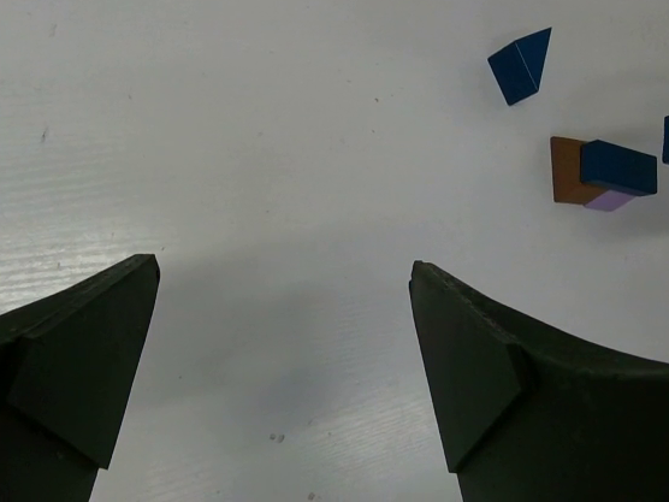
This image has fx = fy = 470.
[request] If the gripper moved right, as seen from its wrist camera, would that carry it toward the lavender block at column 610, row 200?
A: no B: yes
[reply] B
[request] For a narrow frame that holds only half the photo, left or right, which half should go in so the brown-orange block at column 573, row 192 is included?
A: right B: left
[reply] A
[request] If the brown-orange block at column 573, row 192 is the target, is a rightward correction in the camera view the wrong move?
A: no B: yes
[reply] A
